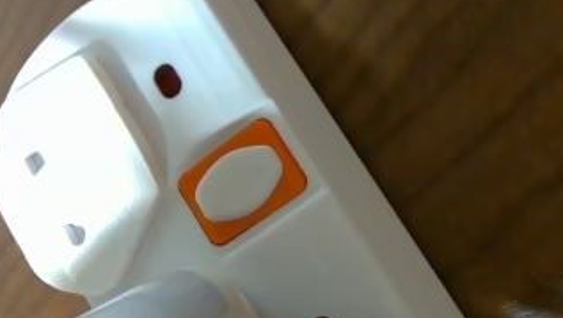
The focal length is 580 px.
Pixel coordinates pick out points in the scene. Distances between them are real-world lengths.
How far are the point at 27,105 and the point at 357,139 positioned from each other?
0.072 meters

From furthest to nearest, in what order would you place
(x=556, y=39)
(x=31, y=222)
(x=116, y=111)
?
(x=31, y=222), (x=116, y=111), (x=556, y=39)

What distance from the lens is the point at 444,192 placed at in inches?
4.29

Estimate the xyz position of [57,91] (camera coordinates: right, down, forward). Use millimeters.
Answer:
(-45, -14, 125)

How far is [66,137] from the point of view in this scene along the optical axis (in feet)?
0.410

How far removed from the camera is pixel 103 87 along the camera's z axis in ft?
0.382

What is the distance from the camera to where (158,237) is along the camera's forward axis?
4.61 inches

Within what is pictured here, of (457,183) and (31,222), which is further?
(31,222)

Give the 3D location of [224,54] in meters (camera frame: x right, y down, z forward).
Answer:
(-0.010, -0.019, 0.111)

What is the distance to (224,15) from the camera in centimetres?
11.5

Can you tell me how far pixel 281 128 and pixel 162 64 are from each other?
0.027 meters

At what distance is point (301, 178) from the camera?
0.106 m

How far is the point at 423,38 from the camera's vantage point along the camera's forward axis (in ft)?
0.354

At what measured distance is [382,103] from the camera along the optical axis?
0.375ft

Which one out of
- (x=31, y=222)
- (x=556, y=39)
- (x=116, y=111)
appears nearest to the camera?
(x=556, y=39)

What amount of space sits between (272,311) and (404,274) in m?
0.025

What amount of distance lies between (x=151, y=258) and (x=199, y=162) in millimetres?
23

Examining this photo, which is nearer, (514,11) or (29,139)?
(514,11)

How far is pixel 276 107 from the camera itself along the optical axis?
0.108m

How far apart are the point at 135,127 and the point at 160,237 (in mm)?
22

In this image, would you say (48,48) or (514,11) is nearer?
(514,11)

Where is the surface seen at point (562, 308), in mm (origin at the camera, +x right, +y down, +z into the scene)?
(51, 27, 99)

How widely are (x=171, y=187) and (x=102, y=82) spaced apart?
24mm
